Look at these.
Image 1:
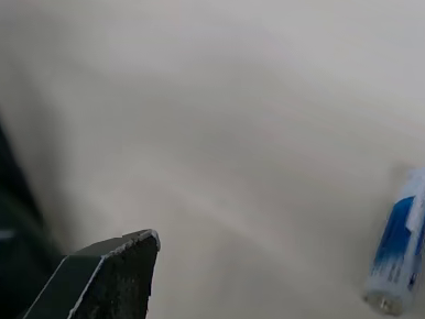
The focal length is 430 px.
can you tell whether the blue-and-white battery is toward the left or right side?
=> Right
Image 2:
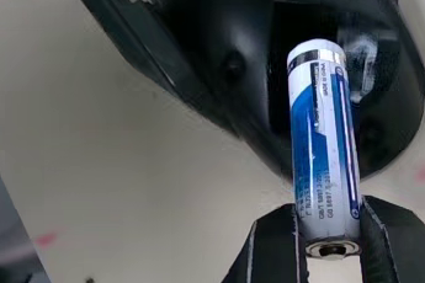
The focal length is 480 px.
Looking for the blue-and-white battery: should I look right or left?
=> Right
